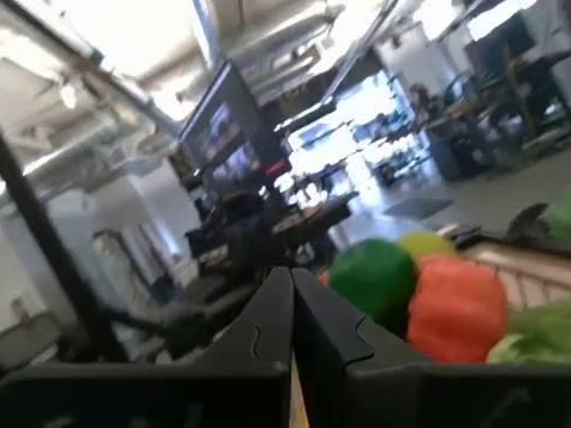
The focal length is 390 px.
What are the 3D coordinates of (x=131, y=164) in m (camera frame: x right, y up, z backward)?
(-2.017, 0.646, -4.906)

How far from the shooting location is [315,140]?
214.34 inches

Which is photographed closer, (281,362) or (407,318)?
(281,362)

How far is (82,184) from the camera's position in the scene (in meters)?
4.666

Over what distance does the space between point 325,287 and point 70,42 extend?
286.3 cm

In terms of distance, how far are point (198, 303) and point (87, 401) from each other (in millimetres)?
1157

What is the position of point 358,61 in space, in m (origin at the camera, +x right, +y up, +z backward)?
(0.999, 2.112, -5.425)

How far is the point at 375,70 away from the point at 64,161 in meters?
4.243

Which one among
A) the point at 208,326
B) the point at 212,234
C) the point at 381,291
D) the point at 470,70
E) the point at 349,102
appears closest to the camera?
the point at 381,291

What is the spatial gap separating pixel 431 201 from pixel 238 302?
164.92 inches

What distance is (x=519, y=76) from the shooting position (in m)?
4.403

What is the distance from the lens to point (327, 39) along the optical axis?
5.406 meters

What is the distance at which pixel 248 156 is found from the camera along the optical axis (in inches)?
49.46

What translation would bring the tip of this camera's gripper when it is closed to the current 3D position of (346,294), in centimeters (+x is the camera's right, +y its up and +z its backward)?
(4.4, -4.2, -19.0)

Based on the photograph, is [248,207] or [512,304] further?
[248,207]

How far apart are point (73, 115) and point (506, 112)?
5.047 m

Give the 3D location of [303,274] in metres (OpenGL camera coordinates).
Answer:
(0.005, -0.016, -0.101)

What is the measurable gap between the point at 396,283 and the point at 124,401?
27.5cm

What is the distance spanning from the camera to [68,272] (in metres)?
0.696

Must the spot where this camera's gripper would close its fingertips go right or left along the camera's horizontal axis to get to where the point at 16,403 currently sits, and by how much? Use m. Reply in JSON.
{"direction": "left", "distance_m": 0.027}

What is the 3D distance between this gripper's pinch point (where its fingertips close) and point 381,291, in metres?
0.196

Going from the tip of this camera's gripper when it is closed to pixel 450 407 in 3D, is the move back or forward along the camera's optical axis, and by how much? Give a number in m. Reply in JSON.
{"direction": "back", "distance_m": 0.072}

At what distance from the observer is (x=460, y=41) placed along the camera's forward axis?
183.97 inches

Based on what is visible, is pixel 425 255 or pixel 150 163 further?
pixel 150 163

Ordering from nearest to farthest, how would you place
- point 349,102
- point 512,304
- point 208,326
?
point 512,304
point 208,326
point 349,102

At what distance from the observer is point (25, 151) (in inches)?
168.13

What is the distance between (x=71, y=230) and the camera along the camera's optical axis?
15.015ft
